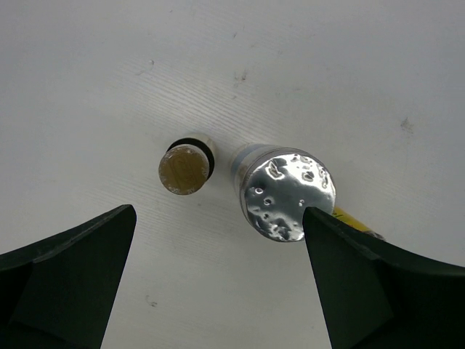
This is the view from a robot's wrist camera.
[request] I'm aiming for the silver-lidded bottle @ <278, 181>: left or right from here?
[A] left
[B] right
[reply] [B] right
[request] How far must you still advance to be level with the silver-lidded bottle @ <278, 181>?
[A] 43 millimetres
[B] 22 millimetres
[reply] [B] 22 millimetres
